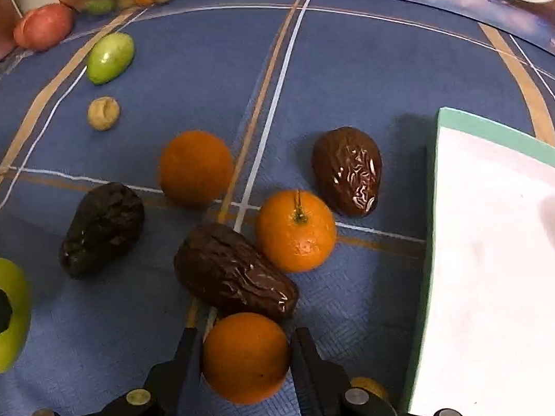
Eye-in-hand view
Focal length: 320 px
The dark date near (234, 273): how wide? about 1.2 in
Work out how long the dark date near (234, 273) is. about 2.1 in
Identify whichever of the dark date near (234, 273) and the orange near (245, 359) lies farther from the camera. the dark date
